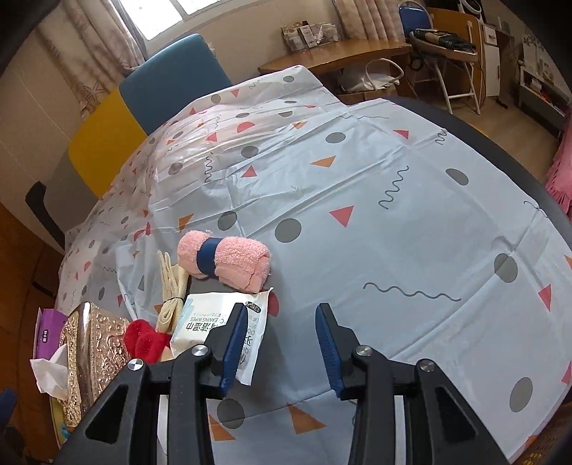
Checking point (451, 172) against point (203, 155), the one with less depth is point (451, 172).
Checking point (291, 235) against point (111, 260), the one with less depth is point (291, 235).
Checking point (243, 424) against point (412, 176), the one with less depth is point (243, 424).
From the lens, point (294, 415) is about 14.4 cm away.
